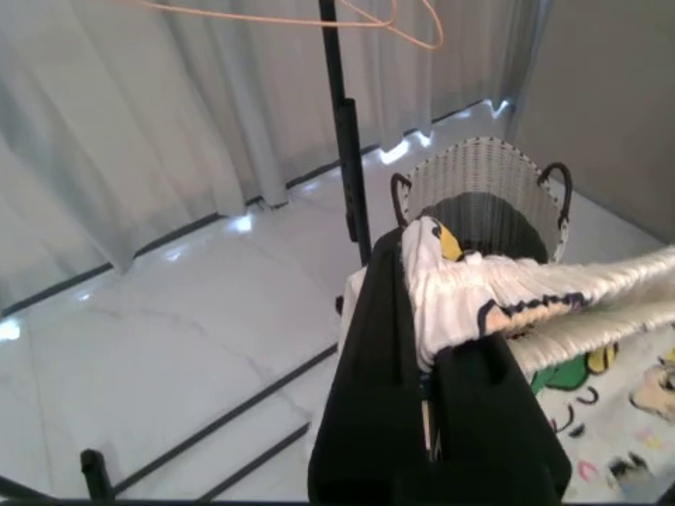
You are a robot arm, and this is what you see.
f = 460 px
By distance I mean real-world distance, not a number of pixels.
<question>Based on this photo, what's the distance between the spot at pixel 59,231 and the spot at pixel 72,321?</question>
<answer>27 centimeters</answer>
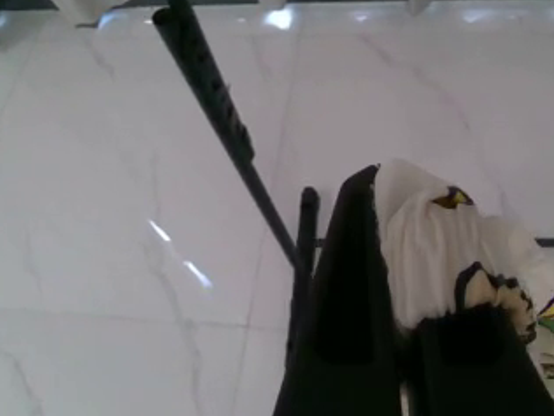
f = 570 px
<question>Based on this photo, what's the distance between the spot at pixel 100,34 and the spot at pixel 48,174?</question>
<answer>46 centimeters</answer>
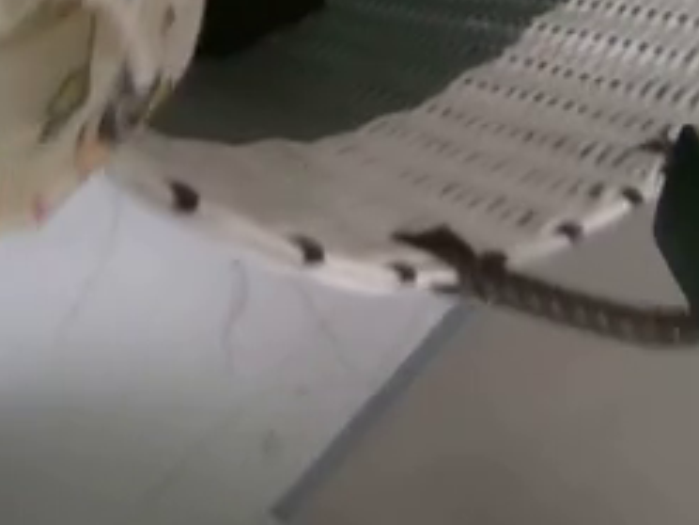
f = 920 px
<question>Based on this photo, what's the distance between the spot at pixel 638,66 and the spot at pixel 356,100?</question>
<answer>14 centimeters</answer>
